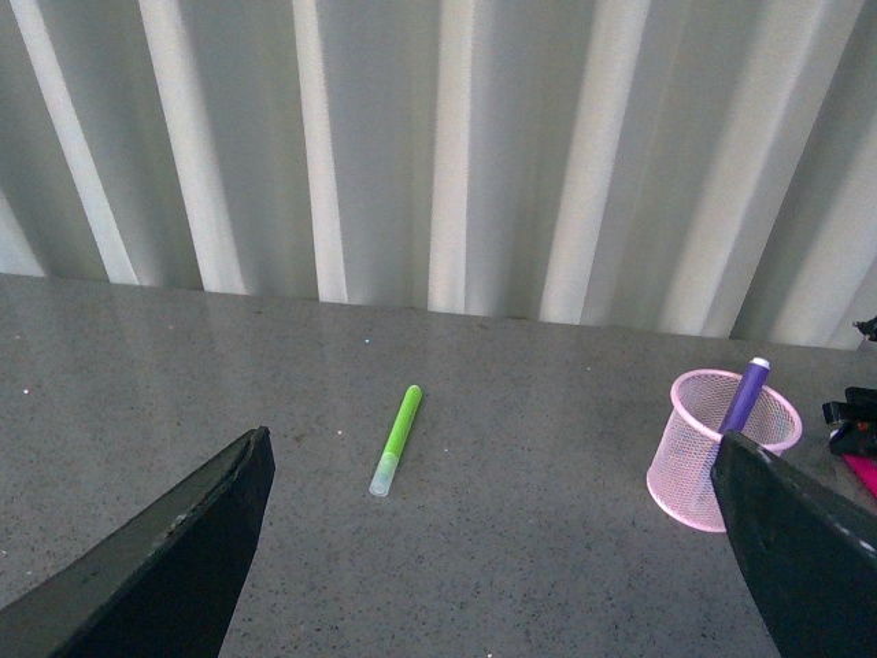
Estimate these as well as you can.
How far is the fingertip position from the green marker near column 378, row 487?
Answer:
around 36.0 centimeters
